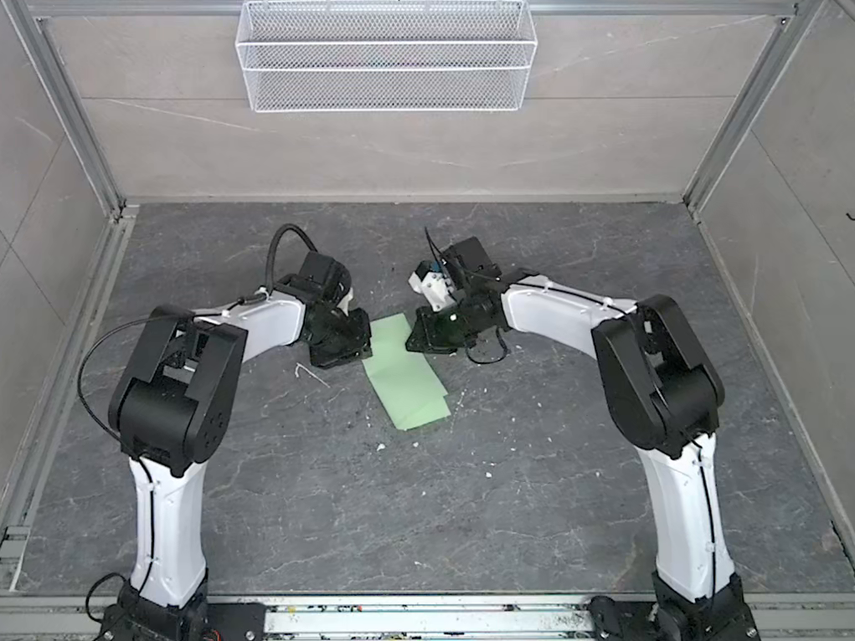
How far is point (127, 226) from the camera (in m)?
1.223
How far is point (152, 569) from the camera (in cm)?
61.6
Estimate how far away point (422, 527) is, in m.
0.836
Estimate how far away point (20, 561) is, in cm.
80.9
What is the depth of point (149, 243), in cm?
116.9
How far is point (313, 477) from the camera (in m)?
0.881
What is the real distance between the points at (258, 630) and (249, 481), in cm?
19.0
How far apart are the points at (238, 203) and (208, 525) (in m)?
0.620
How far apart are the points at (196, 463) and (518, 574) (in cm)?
48.9
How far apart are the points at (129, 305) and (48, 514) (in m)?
0.359
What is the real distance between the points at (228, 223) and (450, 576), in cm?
73.9
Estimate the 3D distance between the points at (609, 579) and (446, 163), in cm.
75.2
